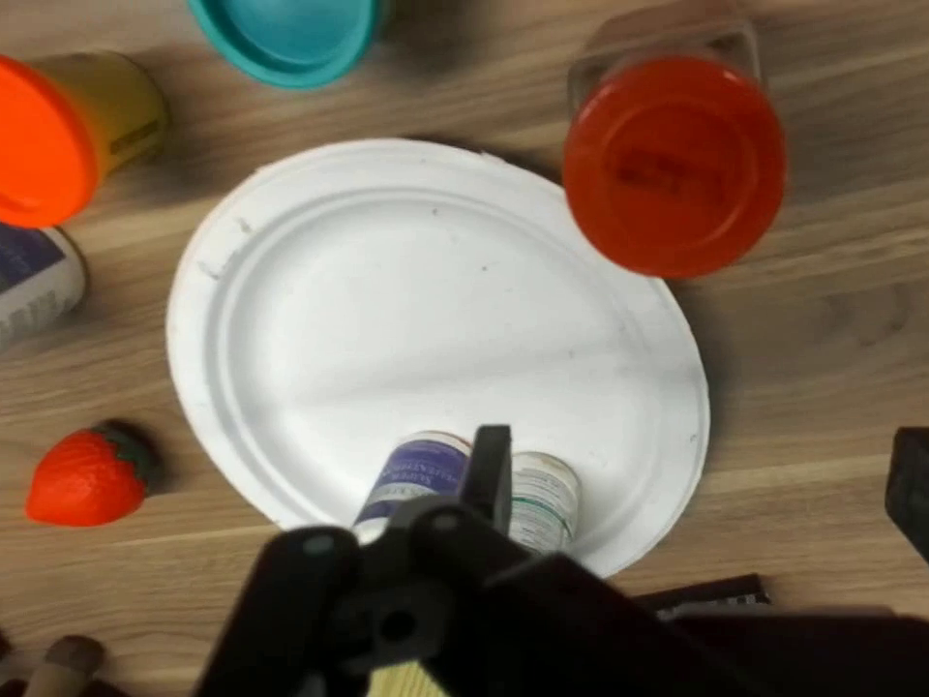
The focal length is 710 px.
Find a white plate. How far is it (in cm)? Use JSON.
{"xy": [400, 303], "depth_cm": 28.3}
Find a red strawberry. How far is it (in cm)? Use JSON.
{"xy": [95, 472], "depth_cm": 31.1}
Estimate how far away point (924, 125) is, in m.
0.228
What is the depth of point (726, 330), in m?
0.274
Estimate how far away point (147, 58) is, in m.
0.247
